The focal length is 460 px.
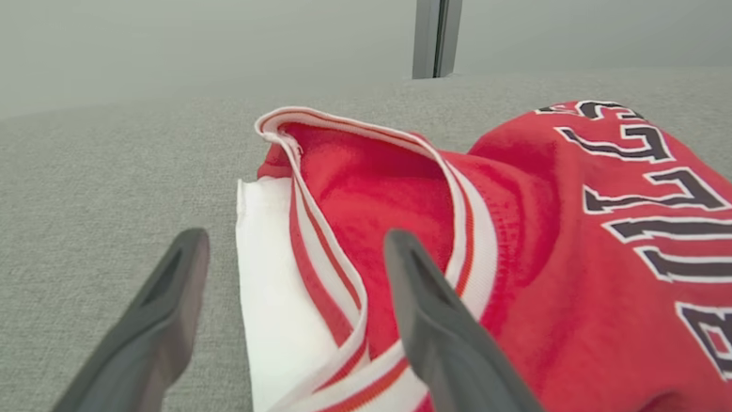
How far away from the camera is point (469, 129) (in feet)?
1.04

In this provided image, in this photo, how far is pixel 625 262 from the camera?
0.548ft

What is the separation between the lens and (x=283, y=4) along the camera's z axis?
642 millimetres

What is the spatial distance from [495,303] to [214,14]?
2.079ft

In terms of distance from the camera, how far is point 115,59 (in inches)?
26.79

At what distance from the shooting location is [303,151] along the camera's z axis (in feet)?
0.70

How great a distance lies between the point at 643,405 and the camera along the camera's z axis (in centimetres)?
14.0

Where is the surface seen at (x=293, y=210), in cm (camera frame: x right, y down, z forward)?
(-3.2, 0.2, 19.7)

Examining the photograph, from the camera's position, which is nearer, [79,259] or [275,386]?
[275,386]

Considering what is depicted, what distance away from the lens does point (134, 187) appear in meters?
0.28

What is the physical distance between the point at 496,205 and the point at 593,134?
0.07 meters

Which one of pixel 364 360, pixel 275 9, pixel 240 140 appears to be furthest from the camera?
pixel 275 9

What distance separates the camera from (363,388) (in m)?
0.12

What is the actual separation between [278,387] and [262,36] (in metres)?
0.62

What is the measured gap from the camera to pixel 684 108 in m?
0.33

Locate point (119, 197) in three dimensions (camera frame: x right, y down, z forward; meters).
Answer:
(-0.152, -0.006, 0.269)

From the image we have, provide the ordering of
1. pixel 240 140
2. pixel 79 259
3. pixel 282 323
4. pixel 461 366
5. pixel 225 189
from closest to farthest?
pixel 461 366, pixel 282 323, pixel 79 259, pixel 225 189, pixel 240 140

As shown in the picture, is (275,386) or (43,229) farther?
(43,229)

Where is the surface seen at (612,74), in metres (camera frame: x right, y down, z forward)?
(0.199, -0.107, 0.396)

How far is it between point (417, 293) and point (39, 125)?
443mm

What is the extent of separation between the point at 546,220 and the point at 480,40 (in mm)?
597

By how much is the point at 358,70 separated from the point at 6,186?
520 mm
